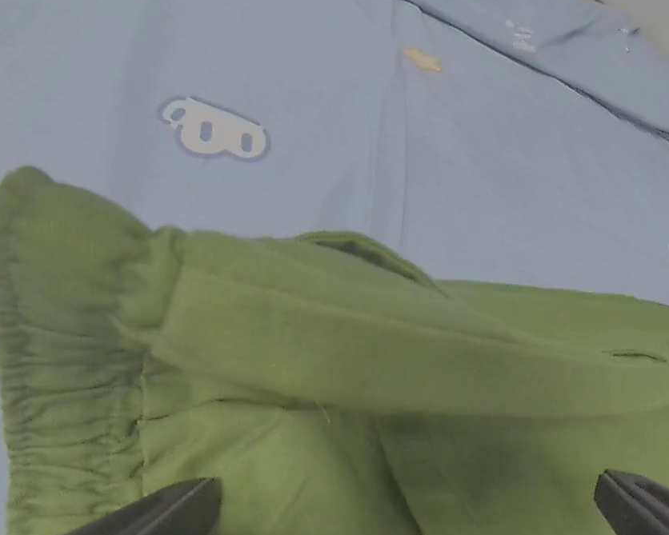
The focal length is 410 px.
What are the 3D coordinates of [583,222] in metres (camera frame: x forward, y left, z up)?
(0.264, -0.179, 0.034)

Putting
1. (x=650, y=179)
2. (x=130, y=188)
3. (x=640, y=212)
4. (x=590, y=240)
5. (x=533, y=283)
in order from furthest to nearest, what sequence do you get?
(x=650, y=179), (x=640, y=212), (x=590, y=240), (x=533, y=283), (x=130, y=188)

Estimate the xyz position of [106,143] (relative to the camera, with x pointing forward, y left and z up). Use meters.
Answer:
(0.163, 0.097, 0.052)

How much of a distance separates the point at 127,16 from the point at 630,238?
1.276 ft

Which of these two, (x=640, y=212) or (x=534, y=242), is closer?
(x=534, y=242)

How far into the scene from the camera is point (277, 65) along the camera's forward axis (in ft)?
0.754

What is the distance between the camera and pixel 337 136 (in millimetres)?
213

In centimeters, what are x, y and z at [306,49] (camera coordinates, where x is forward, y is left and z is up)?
(24.8, 2.1, 13.9)

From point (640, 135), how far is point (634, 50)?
14.8 cm

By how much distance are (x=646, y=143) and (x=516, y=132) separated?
0.305m

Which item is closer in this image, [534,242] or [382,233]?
[382,233]

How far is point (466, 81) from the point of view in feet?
1.007

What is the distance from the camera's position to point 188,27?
222 millimetres

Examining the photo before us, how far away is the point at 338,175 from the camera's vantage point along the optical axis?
19.9cm

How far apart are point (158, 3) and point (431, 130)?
0.621 ft

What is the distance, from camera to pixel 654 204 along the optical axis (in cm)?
34.3

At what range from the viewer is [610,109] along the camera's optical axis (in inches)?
17.14

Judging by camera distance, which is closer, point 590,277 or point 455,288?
point 455,288

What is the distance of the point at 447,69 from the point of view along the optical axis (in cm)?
30.7

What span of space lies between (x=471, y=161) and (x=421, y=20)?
0.189 m

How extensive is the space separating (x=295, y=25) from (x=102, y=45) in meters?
0.126

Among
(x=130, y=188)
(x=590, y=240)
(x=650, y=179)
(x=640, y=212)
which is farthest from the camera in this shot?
(x=650, y=179)

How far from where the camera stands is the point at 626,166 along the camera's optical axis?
14.22 inches
